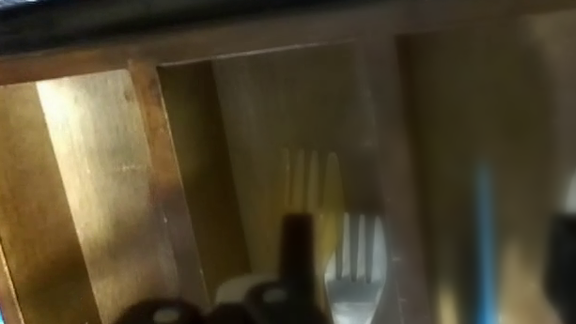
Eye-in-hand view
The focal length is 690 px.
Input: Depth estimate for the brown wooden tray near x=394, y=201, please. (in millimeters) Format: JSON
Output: {"estimate_mm": 191}
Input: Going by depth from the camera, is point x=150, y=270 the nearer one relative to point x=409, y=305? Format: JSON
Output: {"estimate": false}
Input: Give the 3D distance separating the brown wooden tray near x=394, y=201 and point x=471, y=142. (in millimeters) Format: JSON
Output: {"estimate_mm": 45}
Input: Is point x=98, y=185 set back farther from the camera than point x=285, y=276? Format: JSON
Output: {"estimate": true}
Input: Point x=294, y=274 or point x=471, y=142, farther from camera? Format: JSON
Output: {"estimate": "point x=471, y=142"}
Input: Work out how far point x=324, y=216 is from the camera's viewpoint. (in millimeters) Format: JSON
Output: {"estimate_mm": 239}
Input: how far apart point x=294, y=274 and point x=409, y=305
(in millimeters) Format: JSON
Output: {"estimate_mm": 78}
